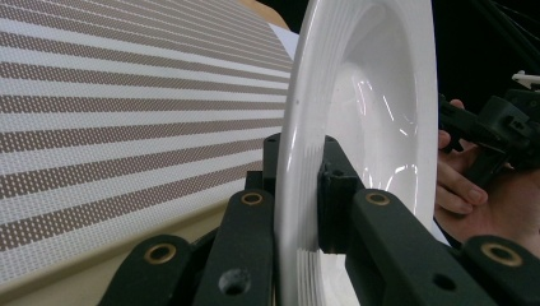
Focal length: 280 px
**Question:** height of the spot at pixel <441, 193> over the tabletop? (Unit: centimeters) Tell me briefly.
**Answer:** Its height is 8.5 cm.

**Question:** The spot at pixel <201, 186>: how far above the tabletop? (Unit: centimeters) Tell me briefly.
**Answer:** It's 0.0 cm up.

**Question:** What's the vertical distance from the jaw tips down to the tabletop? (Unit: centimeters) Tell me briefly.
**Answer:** The tips are 9.0 cm up.

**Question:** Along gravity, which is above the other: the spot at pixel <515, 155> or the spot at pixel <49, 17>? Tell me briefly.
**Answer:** The spot at pixel <515, 155> is higher.

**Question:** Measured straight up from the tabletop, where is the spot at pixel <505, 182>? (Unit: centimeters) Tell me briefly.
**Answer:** It's 13.6 cm up.

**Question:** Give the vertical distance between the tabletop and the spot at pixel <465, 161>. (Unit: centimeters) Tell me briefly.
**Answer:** It's 11.8 cm up.

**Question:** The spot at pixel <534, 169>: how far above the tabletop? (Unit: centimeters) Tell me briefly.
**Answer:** Its height is 16.1 cm.

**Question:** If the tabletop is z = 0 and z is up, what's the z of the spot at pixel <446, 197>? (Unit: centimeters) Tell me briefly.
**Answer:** It's 8.6 cm up.

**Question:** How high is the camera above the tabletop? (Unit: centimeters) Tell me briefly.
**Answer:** The camera is at 15.1 cm.

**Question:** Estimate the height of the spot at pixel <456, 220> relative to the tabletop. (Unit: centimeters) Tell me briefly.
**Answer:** Its height is 7.6 cm.

